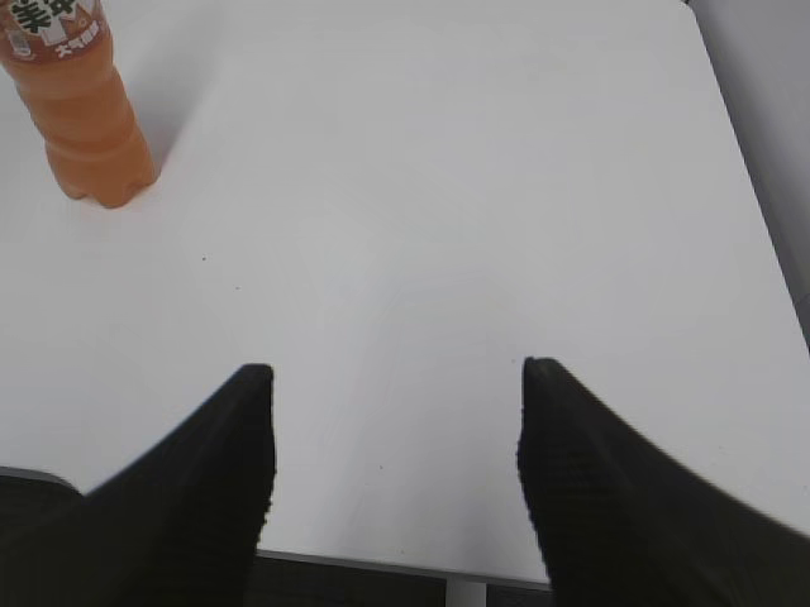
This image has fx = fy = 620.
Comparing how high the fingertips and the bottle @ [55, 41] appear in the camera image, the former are lower.
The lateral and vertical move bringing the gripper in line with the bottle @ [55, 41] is 175 mm left and 52 mm up.
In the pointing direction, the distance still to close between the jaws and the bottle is 252 mm.
